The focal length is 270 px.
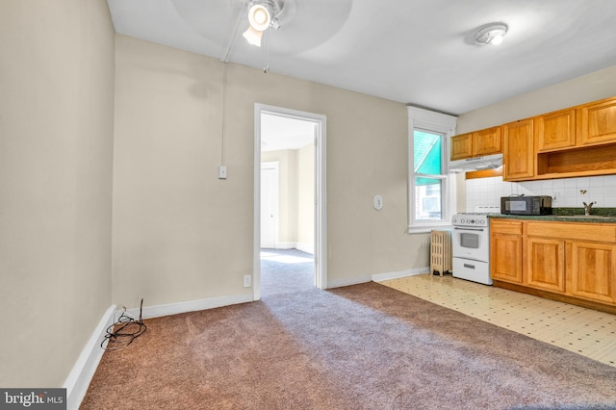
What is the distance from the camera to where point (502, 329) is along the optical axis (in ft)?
7.47

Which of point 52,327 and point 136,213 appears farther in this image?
point 136,213

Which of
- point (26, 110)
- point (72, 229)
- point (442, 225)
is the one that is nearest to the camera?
point (26, 110)

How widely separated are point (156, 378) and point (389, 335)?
5.43 ft

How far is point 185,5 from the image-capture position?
2.10 metres

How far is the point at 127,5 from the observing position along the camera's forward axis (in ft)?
6.98

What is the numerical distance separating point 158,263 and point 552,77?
488 centimetres

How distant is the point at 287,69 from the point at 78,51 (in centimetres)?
204

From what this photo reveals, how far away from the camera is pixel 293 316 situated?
2.59 m

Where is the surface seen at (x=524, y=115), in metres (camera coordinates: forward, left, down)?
(3.78, -3.00, -1.25)

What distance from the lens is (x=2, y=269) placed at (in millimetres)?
853

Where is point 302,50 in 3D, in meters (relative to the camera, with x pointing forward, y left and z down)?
(2.72, 0.05, -1.54)

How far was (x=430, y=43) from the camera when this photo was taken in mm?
2611

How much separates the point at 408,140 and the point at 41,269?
4.22 m

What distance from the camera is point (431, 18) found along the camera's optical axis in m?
2.27

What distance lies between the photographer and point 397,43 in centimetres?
262

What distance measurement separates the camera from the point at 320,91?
11.4ft

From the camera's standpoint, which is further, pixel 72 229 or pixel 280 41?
pixel 280 41

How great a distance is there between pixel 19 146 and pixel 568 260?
4309 mm

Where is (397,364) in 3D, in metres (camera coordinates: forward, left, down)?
(1.77, -0.58, 1.04)

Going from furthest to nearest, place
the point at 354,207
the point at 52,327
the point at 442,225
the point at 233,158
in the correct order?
1. the point at 442,225
2. the point at 354,207
3. the point at 233,158
4. the point at 52,327

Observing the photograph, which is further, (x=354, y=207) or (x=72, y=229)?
(x=354, y=207)

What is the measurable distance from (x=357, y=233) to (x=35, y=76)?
328 cm
